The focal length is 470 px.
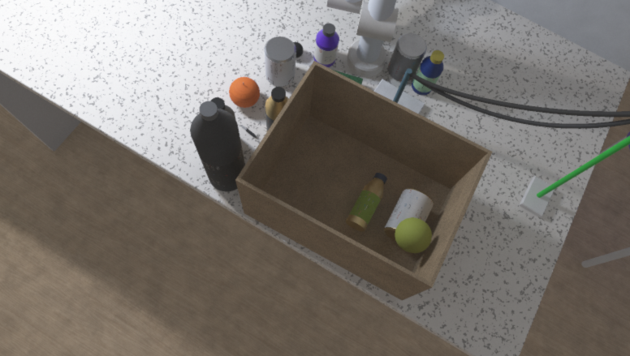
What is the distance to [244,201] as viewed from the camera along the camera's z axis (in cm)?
96.9

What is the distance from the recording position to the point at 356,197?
109.8 cm

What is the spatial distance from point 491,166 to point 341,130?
38.0 cm

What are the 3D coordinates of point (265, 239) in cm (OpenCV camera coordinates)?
(-19.8, 24.9, 190.0)

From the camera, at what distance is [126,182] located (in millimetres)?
1944

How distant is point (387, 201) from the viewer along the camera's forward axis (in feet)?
3.609

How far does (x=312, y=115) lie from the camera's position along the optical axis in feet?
3.795

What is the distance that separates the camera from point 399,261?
1052mm

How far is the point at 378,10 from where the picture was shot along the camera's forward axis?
3.386 feet

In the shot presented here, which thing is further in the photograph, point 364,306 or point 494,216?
point 364,306

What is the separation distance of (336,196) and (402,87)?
0.291 meters

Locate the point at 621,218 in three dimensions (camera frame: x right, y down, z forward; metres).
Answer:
(1.342, 0.178, 2.039)

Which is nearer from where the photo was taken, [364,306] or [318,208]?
[318,208]

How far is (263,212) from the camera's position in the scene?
3.171ft

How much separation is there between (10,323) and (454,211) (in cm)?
165.7

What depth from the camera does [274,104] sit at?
1001 mm

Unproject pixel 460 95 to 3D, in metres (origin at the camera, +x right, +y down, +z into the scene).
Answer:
(0.303, -0.172, 0.977)

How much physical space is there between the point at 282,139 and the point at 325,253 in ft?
0.863

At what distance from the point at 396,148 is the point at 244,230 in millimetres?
986

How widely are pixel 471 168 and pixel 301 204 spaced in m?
0.382
